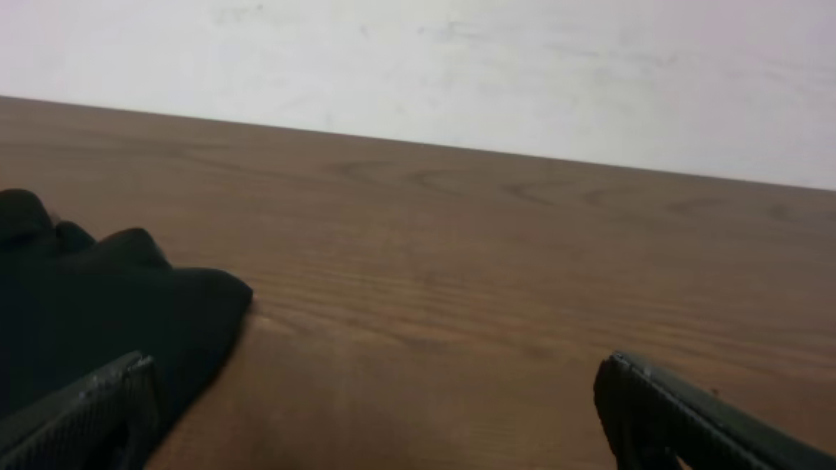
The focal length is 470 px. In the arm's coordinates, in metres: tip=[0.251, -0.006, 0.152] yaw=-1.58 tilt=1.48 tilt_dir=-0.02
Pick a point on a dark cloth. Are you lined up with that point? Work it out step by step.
Dark cloth: at (43, 299)
Where the gripper would land if lowered vertically: below the picture
Error right in the picture ≈ -0.172 m
Error up in the picture ≈ 0.127 m
Picture right, in the arm's axes = (cos(yaw), sin(yaw)) = (cos(-1.58), sin(-1.58)) = (-0.009, -1.000)
Picture up, in the arm's axes = (-sin(yaw), cos(yaw)) = (1.000, -0.009)
Move = error right * picture right + error up * picture up = -0.172 * (-0.009, -1.000) + 0.127 * (1.000, -0.009) = (0.129, 0.171) m
New position = tip + move = (0.251, -0.006) + (0.129, 0.171) = (0.380, 0.165) m
Distance to move = sqrt(0.129^2 + 0.171^2) = 0.214 m
Lined up (within 0.02 m)? 0.214 >= 0.02, so no
